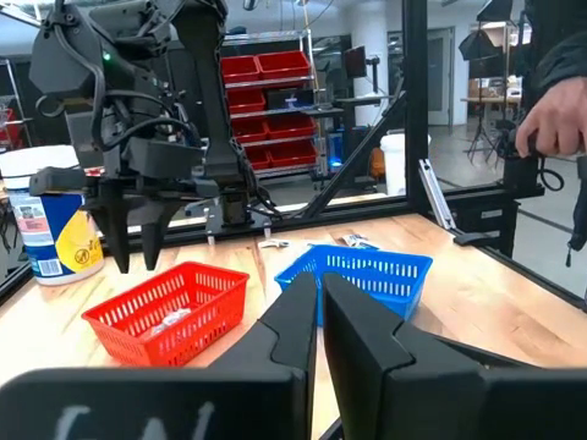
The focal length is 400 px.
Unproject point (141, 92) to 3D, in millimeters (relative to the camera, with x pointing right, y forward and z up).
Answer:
(-146, 377, 123)

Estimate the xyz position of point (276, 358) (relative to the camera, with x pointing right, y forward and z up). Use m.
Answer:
(-0.003, 0.060, -0.021)

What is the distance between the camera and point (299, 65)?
2.887 metres

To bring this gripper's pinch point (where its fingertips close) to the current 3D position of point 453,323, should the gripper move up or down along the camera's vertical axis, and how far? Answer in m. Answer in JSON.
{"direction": "down", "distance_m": 0.092}

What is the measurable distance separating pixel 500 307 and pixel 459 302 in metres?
0.044

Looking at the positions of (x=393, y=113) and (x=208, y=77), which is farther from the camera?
(x=393, y=113)

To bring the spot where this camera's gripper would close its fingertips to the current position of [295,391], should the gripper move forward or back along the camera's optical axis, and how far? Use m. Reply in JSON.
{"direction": "back", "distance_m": 0.071}

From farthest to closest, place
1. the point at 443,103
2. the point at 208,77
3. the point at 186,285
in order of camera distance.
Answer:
the point at 443,103
the point at 208,77
the point at 186,285

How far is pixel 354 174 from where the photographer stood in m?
0.798

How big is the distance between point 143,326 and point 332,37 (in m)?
3.373

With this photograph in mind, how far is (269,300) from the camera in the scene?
51.4 centimetres

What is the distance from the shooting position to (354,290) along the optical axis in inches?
3.61

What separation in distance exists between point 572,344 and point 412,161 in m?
0.476

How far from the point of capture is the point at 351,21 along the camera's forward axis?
3307 mm

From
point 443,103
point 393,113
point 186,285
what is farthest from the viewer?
point 443,103

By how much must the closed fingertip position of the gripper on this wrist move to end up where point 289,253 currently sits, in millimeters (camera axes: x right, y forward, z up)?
(-15, 561, -37)

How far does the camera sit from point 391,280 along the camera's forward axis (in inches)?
18.80

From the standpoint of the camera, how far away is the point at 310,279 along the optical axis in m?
0.099

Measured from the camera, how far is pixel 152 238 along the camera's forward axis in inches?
15.94

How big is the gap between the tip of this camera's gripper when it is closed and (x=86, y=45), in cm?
31.3

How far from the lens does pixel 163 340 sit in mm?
370

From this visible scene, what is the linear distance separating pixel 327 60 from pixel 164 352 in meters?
3.362

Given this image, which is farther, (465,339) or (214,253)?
(214,253)

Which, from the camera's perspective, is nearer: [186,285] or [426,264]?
[426,264]

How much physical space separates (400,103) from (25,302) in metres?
0.729

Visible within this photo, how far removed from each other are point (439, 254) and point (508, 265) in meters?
0.094

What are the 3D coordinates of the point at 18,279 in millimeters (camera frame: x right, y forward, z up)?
(-463, 649, -100)
